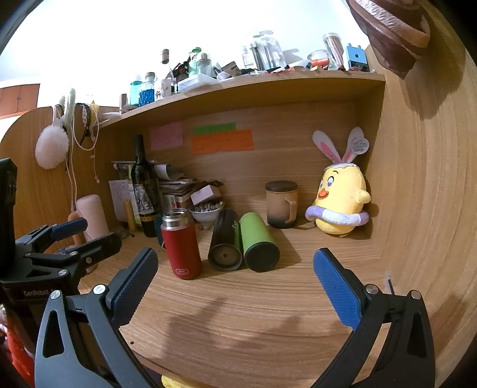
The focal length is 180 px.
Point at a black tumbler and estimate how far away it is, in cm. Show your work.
Location: (226, 256)
Edge pixels: (211, 239), (241, 239)
Size in the image = 241 - 211 = 30 px
True size ≈ 6.0 cm
Distance = focal length · true size / size in the image = 180 · 6.0 / 30 = 36.0 cm
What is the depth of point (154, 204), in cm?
48.7
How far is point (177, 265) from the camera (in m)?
0.306
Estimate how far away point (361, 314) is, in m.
0.052
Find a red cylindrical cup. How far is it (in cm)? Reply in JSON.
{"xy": [178, 226], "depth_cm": 29.3}
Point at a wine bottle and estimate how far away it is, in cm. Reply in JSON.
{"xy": [143, 175], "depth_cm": 45.8}
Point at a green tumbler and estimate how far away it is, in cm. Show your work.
Location: (261, 251)
Edge pixels: (243, 249), (270, 234)
Size in the image = √((270 - 243)² + (249 - 234)²) = 31 px
True size ≈ 5.8 cm
Distance = focal length · true size / size in the image = 180 · 5.8 / 31 = 33.7 cm
